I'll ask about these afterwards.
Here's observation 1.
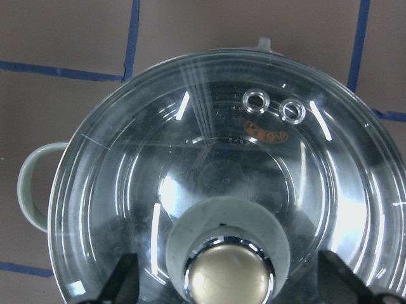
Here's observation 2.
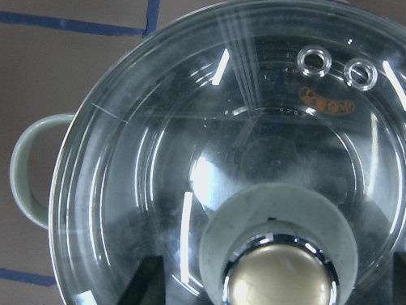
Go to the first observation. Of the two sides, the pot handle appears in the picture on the left.
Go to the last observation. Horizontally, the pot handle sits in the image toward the left.
